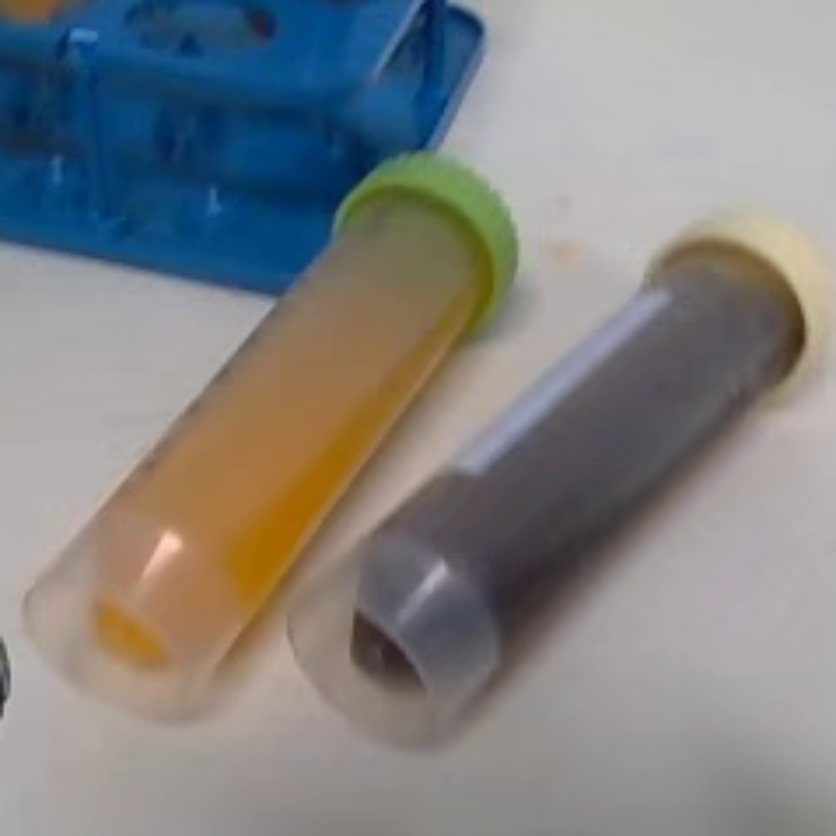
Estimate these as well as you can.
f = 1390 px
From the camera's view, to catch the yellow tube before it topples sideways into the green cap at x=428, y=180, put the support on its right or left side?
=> right
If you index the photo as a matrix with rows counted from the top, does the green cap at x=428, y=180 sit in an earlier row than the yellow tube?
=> yes
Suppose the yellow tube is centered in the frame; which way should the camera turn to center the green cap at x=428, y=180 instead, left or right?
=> right
